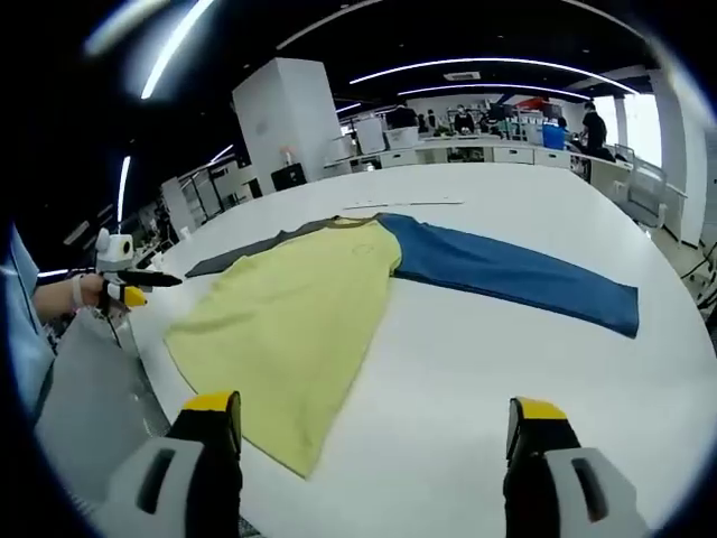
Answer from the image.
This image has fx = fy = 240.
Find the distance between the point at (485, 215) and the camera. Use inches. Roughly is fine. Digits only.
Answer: 14
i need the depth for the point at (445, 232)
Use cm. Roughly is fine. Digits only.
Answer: 33
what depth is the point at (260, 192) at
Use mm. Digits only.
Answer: 3054
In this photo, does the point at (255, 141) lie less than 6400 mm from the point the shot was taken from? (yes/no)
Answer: Yes
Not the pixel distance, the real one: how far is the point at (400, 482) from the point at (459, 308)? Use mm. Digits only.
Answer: 157
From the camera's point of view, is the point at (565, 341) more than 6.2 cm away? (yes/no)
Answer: Yes
